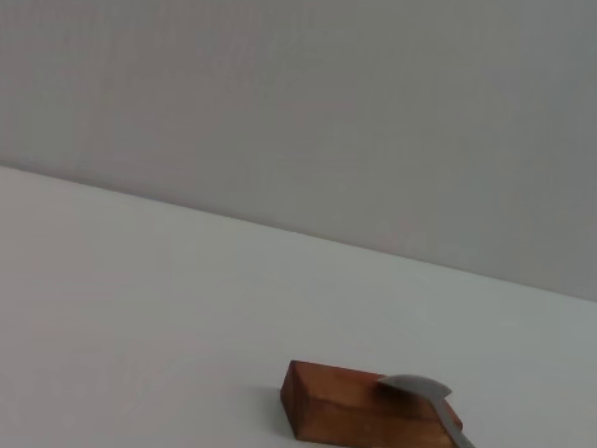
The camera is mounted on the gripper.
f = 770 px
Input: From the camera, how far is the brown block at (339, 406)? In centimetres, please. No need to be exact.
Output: 26 centimetres.
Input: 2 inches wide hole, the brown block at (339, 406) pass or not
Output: yes
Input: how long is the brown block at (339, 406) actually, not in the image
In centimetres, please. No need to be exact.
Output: I make the brown block at (339, 406) about 6 centimetres.
